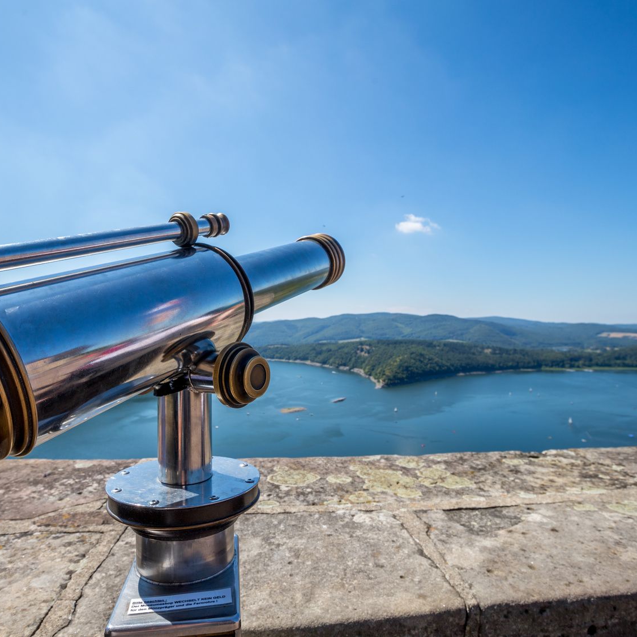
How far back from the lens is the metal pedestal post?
73.7 centimetres
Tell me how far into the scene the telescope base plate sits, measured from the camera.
74.8 centimetres
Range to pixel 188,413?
82.4 centimetres
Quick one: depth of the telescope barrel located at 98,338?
70.2 centimetres
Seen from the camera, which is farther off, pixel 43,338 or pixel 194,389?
Pixel 194,389
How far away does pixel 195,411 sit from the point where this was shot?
82.8 centimetres
